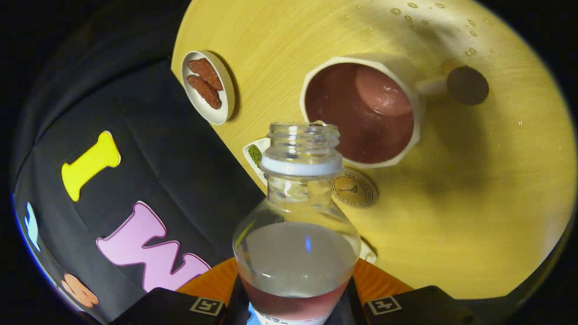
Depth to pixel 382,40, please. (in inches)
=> 5.4 in.
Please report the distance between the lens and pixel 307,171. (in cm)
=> 7.6 cm.
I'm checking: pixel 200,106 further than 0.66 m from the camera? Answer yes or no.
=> No.
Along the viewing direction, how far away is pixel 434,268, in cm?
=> 26.5 cm.
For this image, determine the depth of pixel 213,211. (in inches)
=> 22.8 in.
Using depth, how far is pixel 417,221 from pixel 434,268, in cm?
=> 18.5 cm.
